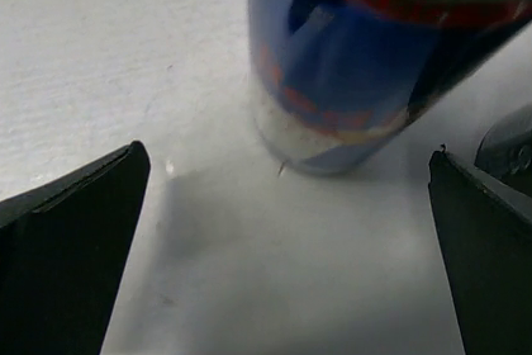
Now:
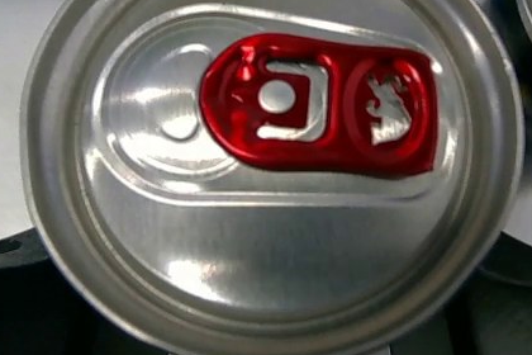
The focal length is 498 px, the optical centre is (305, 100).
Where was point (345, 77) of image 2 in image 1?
moved
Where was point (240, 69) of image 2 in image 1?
moved
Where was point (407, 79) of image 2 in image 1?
moved
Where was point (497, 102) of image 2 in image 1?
moved
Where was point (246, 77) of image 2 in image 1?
moved
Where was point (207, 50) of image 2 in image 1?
out of view
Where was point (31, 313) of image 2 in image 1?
on the gripper
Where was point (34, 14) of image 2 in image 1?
out of view
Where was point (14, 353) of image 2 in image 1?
on the gripper
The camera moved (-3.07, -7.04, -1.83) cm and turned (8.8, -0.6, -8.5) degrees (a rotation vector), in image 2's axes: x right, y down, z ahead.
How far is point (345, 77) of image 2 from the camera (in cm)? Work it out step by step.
Match in image 1: it moved, so can't triangulate
Depth by eye ≈ 7.3 cm
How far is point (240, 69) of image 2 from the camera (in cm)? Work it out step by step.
Match in image 1: it moved, so can't triangulate
Depth by eye ≈ 7.2 cm
